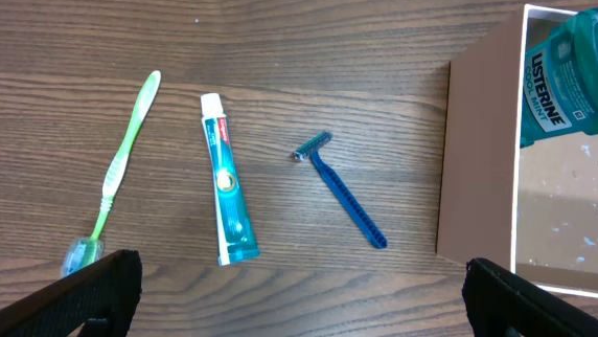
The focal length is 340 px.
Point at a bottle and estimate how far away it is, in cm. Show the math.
Position in the image: (579, 65)
Edge pixels: (577, 14), (577, 131)
Size in the image = 131 - 14 = 117 px
Actual size ≈ 7.5 cm
Depth = focal length · actual size / size in the image = 340 · 7.5 / 117 = 21.8 cm
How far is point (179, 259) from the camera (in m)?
0.289
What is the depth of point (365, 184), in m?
0.308
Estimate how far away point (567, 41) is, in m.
0.213
